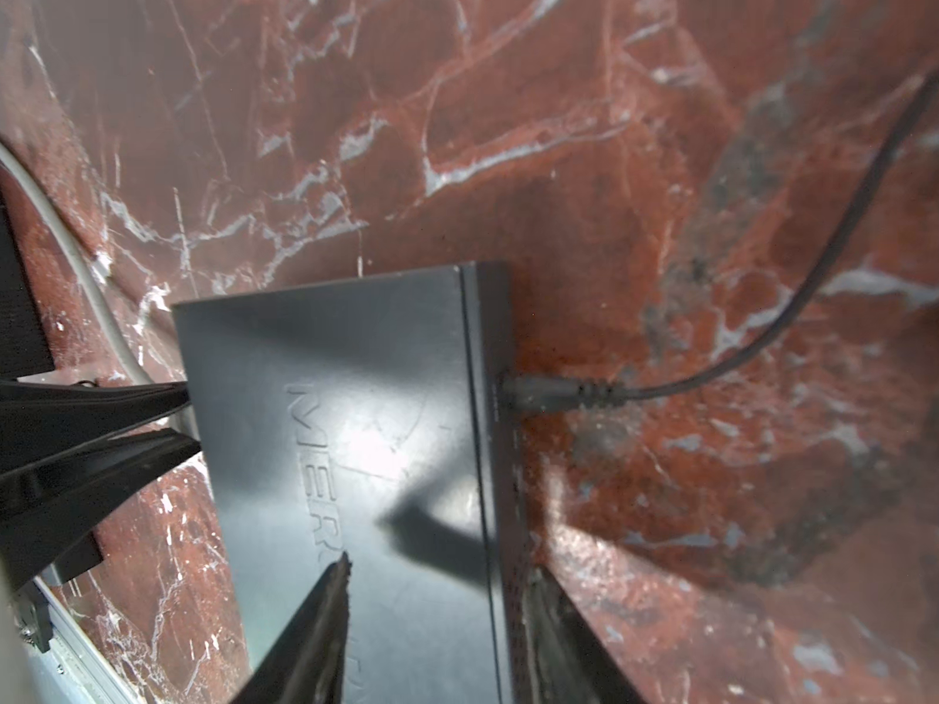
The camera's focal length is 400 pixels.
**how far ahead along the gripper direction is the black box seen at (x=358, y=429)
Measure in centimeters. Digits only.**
2.0

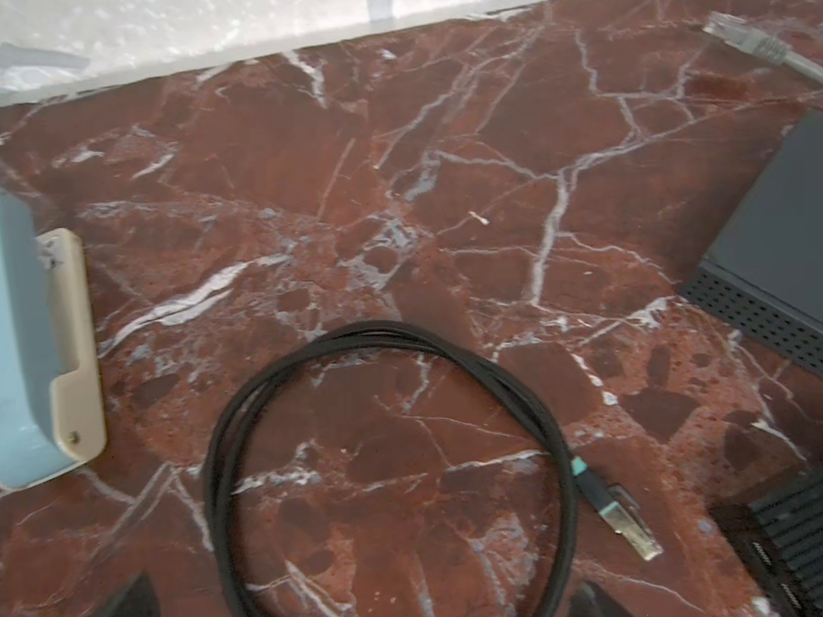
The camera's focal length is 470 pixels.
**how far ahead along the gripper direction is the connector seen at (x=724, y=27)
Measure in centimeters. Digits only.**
23.9

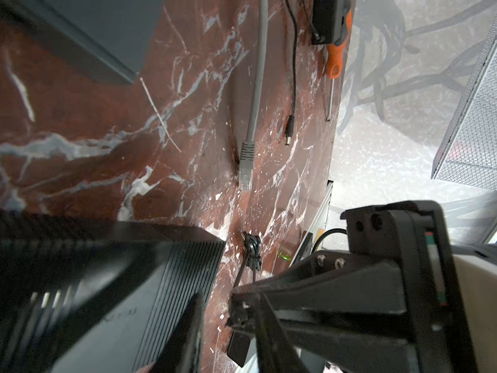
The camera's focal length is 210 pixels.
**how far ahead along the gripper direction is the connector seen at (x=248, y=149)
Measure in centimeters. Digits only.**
10.8

